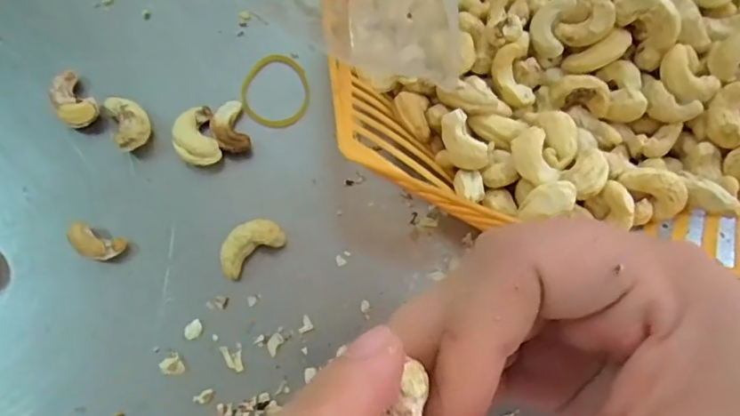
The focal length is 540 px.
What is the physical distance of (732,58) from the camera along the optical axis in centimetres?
22.4

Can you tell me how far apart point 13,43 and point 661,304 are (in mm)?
270

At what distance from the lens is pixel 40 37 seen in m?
0.243

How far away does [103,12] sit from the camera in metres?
0.250

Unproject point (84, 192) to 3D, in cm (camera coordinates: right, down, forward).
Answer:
(-12.0, -0.7, 22.9)

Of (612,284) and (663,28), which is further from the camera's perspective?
(663,28)

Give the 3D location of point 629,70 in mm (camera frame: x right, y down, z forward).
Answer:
(110, -58, 232)

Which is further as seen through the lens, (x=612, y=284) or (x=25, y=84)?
(x=25, y=84)

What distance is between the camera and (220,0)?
0.257 metres

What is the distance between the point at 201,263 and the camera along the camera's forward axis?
0.223 m

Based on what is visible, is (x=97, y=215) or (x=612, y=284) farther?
(x=97, y=215)

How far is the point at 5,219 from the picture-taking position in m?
0.222

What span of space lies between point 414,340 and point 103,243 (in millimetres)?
150

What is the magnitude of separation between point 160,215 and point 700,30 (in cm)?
23.8

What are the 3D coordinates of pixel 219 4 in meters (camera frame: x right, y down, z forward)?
(-0.071, -0.096, 0.257)

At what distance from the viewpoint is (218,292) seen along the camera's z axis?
220 millimetres

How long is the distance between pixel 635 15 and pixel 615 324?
0.535ft

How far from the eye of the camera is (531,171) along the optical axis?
204 millimetres

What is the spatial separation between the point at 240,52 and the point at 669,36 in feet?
0.601

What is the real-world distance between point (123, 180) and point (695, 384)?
21.4 centimetres

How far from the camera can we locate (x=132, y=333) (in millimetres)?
214

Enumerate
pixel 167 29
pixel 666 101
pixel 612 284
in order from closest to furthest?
pixel 612 284, pixel 666 101, pixel 167 29

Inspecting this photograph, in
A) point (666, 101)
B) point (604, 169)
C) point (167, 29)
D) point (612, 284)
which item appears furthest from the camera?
point (167, 29)
